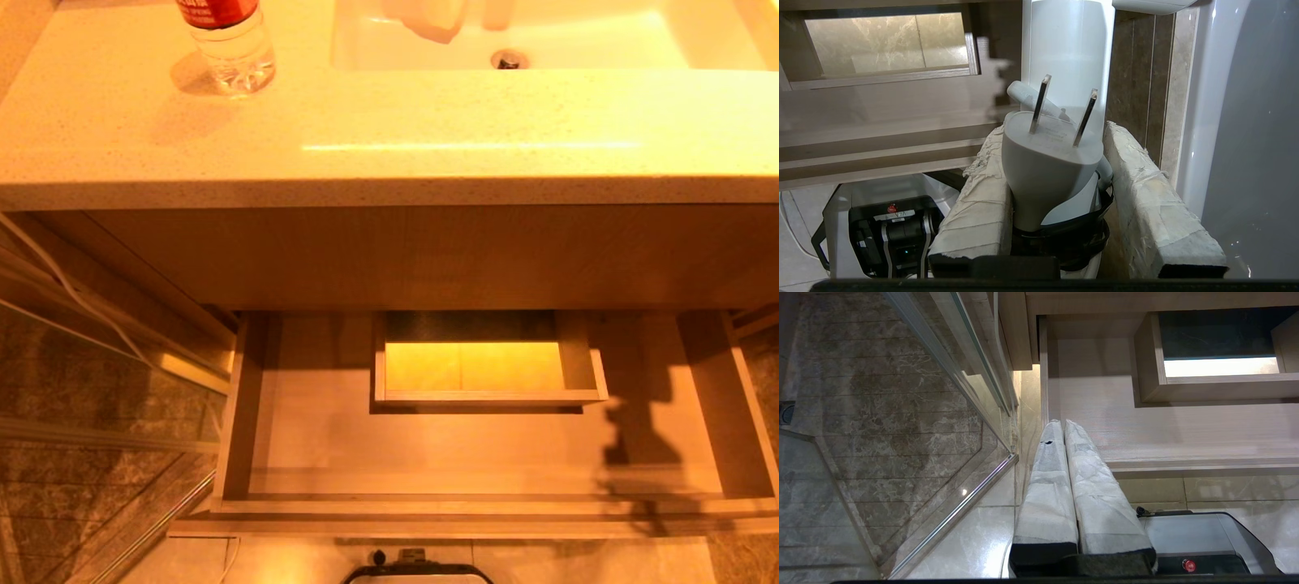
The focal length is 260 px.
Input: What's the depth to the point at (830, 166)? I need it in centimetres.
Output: 52.5 cm from the camera.
